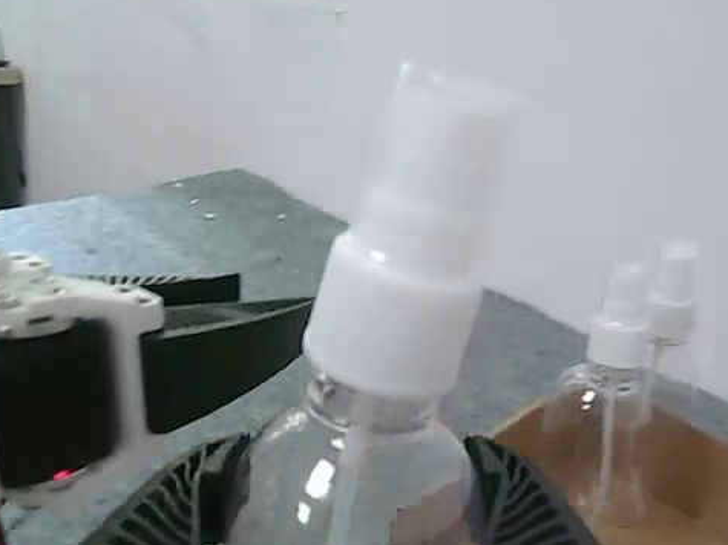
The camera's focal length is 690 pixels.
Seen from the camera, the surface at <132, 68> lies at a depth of 103.4 centimeters.
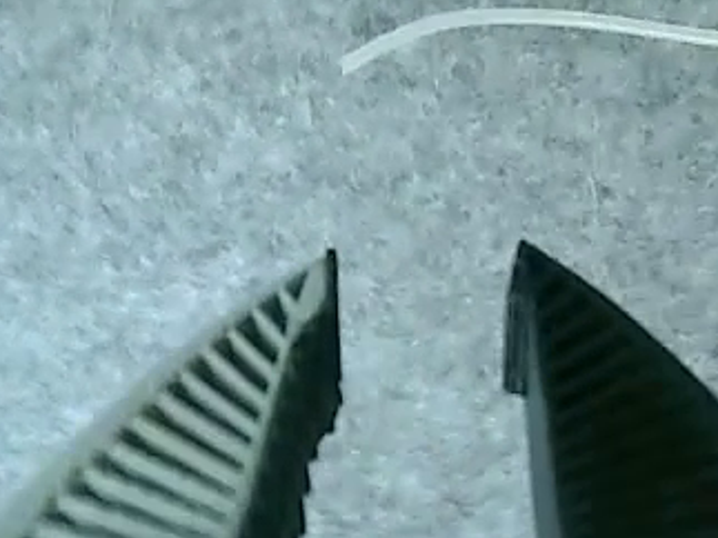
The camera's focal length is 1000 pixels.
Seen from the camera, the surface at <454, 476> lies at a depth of 24.9 centimeters.
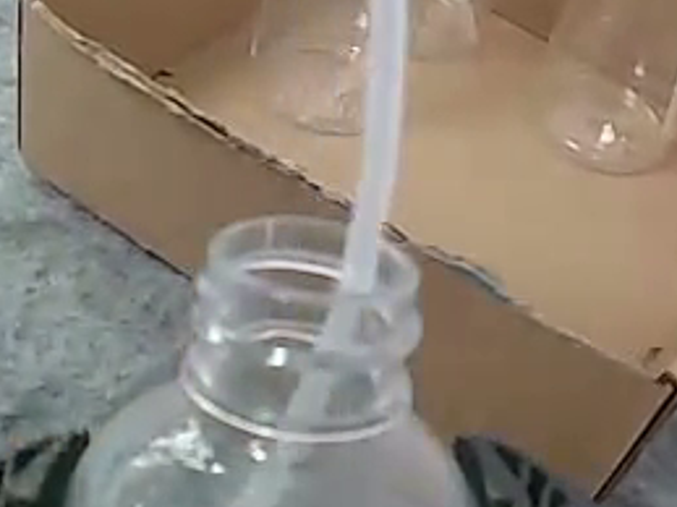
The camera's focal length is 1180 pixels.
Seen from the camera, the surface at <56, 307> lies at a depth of 26.9 centimeters.
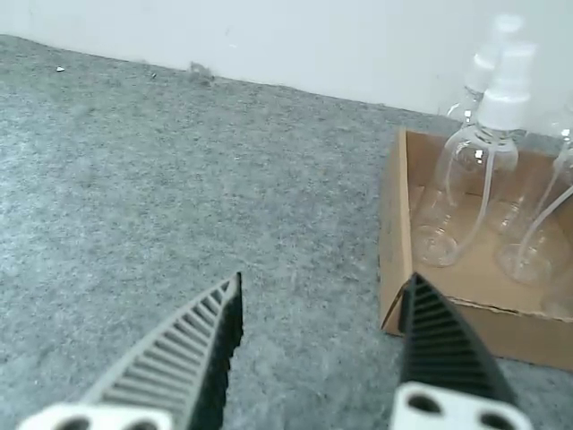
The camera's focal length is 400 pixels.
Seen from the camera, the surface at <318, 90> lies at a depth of 54.4 centimeters.
